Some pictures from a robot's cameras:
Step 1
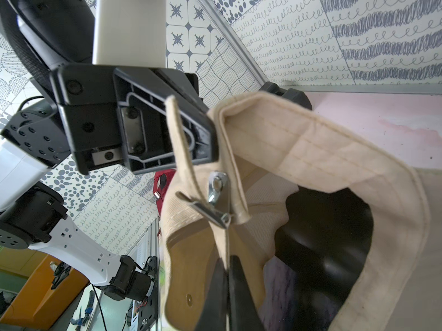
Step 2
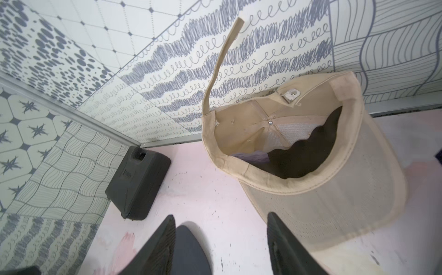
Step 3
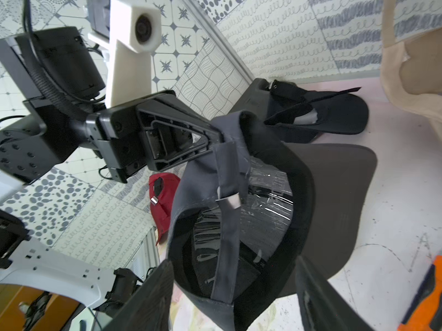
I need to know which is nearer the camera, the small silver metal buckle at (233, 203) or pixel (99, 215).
The small silver metal buckle at (233, 203)
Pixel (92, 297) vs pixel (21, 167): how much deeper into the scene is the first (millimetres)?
193 mm
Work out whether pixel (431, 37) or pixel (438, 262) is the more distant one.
Pixel (431, 37)
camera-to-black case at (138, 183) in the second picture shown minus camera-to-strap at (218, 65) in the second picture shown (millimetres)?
191 mm
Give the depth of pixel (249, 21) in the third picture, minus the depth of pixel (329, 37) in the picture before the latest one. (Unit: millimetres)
348 mm
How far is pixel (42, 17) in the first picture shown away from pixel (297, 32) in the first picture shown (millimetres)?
513 mm
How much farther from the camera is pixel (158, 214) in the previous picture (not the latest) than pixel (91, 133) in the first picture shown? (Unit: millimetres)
318 mm
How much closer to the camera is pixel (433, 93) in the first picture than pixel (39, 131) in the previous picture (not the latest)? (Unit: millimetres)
220 mm
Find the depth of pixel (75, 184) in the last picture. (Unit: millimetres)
662 mm
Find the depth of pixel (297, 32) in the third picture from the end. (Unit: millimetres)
468 mm
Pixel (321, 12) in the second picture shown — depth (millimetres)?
187 mm
